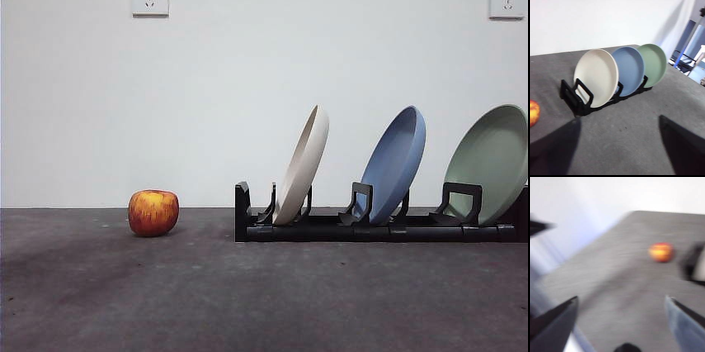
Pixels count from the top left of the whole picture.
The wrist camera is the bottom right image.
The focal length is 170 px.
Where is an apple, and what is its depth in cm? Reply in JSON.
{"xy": [661, 252], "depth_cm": 61.4}
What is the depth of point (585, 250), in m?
0.969
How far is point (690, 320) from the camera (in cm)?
9.7
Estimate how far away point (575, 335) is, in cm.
55.2
